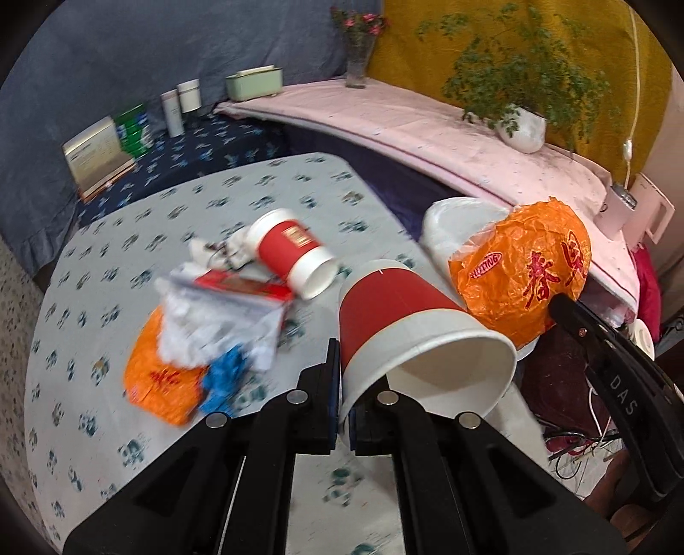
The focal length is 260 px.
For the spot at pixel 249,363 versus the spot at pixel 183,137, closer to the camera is the spot at pixel 249,363.
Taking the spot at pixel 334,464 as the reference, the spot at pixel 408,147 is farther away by 29.7cm.
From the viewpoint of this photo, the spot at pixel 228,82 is 72.8cm away.
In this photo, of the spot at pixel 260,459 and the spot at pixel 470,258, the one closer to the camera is the spot at pixel 260,459.
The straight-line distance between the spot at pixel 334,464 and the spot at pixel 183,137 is 102.3cm.
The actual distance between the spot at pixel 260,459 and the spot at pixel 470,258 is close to 15.3cm.
